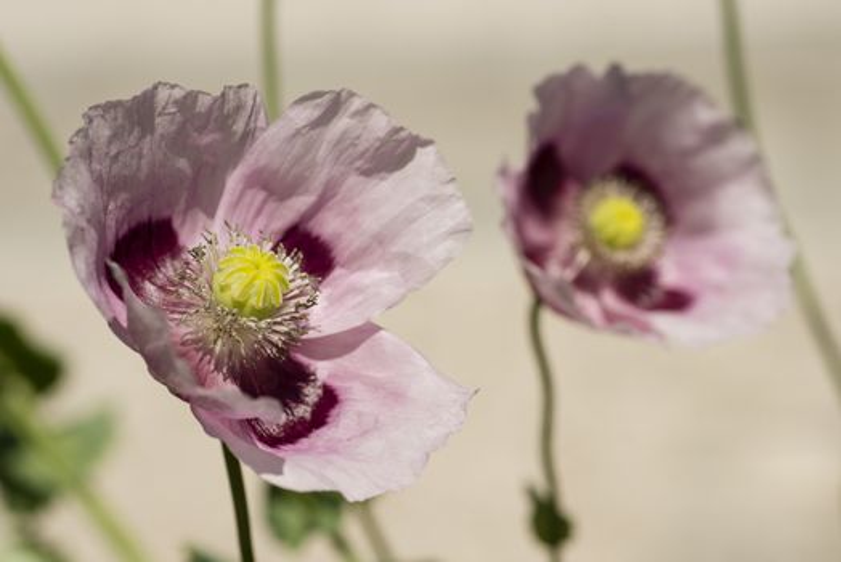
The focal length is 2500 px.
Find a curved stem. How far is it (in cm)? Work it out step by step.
Position in the image: (546, 400)
Opposite edges: (535, 299), (556, 501)
Apparent span = √((556 − 535)² + (501 − 299)²) = 203 px
Physical span ≈ 4.7 cm
Distance = focal length × physical span / apparent span = 2500 × 4.7 / 203 = 57.9 cm
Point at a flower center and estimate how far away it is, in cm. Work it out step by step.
Position in the image: (239, 301)
Opposite edges: (151, 283), (308, 315)
Apparent span = √((308 − 151)² + (315 − 283)²) = 160 px
Physical span ≈ 3.4 cm
Distance = focal length × physical span / apparent span = 2500 × 3.4 / 160 = 53.1 cm
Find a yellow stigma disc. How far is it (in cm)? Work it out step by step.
Position in the image: (251, 281)
Opposite edges: (217, 267), (283, 294)
Apparent span = √((283 − 217)² + (294 − 267)²) = 71 px
Physical span ≈ 1.5 cm
Distance = focal length × physical span / apparent span = 2500 × 1.5 / 71 = 52.8 cm
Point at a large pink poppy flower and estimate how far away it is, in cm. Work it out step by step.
Position in the image: (270, 273)
Opposite edges: (129, 100), (424, 463)
Apparent span = √((424 − 129)² + (463 − 100)²) = 468 px
Physical span ≈ 9.7 cm
Distance = focal length × physical span / apparent span = 2500 × 9.7 / 468 = 51.8 cm
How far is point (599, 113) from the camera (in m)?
0.629
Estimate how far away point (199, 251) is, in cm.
52.6
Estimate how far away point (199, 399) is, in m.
0.473
